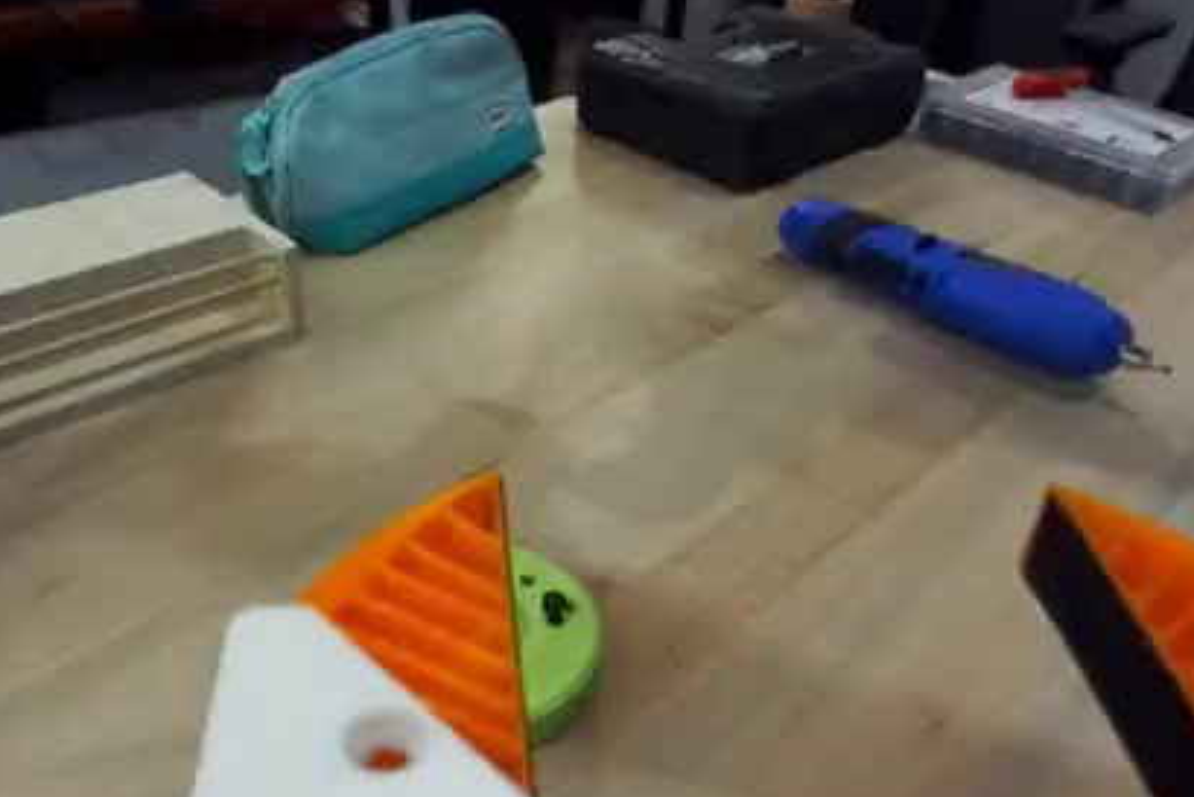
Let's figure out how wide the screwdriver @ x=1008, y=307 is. approximately 4 cm
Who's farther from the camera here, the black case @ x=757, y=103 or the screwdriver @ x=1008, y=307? the black case
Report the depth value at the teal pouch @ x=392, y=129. approximately 63 cm
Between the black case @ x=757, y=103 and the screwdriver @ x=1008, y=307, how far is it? approximately 24 cm
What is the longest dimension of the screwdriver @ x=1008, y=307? approximately 21 cm
